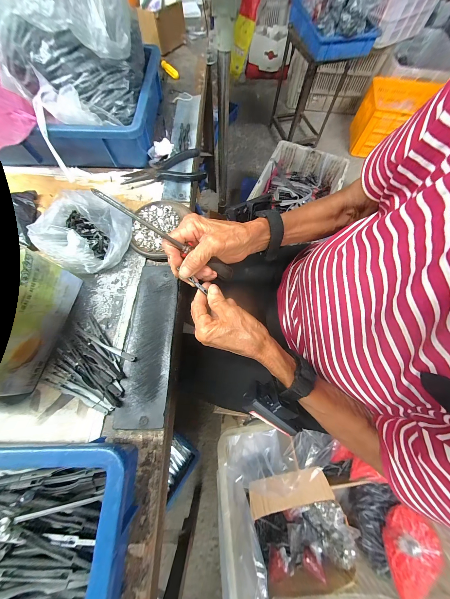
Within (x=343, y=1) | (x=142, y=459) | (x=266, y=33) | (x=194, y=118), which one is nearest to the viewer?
(x=142, y=459)

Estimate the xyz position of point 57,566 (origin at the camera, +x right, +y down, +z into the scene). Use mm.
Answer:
(-130, 208, 154)

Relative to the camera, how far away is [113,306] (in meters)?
0.29

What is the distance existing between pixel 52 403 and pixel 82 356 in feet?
0.22

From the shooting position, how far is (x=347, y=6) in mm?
772

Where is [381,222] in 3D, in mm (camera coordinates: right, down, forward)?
(157, -77, 198)

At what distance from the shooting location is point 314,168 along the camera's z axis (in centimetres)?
101.1

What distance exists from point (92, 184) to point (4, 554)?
484 mm

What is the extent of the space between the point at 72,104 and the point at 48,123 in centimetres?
4.9

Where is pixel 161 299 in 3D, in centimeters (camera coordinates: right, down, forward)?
(-9.3, -0.1, 28.6)

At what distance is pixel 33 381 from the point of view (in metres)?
0.25

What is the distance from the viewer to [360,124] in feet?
4.14

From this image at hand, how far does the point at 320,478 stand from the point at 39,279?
0.84 m

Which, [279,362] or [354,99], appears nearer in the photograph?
[279,362]

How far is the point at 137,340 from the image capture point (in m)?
0.26

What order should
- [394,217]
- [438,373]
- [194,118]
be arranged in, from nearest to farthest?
[438,373], [394,217], [194,118]

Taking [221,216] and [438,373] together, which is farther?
[221,216]

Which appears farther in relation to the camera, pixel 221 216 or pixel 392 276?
pixel 221 216

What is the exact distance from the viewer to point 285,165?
107.2cm

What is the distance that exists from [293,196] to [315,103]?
114.1 centimetres

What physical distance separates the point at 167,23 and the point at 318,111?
151.3 centimetres

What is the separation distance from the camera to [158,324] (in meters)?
0.27

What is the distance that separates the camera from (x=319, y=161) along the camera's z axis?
0.98 metres
